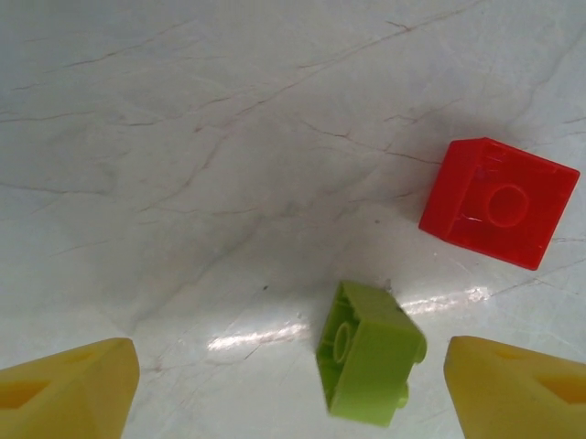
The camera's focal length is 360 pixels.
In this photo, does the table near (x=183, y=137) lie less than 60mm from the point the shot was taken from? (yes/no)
no
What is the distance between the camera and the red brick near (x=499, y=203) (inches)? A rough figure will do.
Roughly 4in from the viewpoint.
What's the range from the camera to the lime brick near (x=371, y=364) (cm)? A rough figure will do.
That's 10cm.
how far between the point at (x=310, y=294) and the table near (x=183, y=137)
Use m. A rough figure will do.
Roughly 0.07m.
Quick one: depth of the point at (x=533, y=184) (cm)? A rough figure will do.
The depth is 11cm.
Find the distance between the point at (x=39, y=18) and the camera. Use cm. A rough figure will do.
Depth: 11cm.
